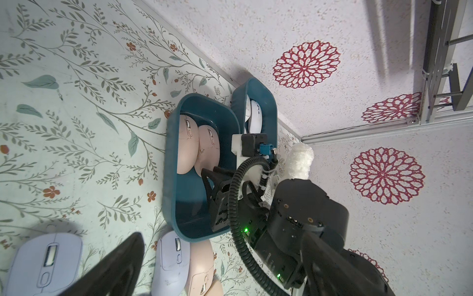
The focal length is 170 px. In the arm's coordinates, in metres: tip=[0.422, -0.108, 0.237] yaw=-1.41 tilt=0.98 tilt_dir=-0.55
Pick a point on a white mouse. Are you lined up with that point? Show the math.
White mouse: pixel (173, 249)
Spot straight below the gripper: (120, 204)
Error right in the image ~ 0.081 m
Error up in the image ~ -0.072 m
Image right, in the arm's axes = (cos(yaw), sin(yaw)) = (cos(-1.41), sin(-1.41)) = (0.160, -0.987)
Image up, in the arm's axes = (-sin(yaw), cos(yaw)) = (0.987, 0.160)
Move = error right * image right + error up * image up = 0.081 * (0.160, -0.987) + (-0.072) * (0.987, 0.160) = (-0.058, -0.091) m
Target = tip + move = (0.422, -0.108) + (-0.058, -0.091) = (0.364, -0.199) m
Distance to move = sqrt((-0.058)**2 + (-0.091)**2) = 0.108 m
Lined up (within 0.02 m)? 0.108 >= 0.02, so no
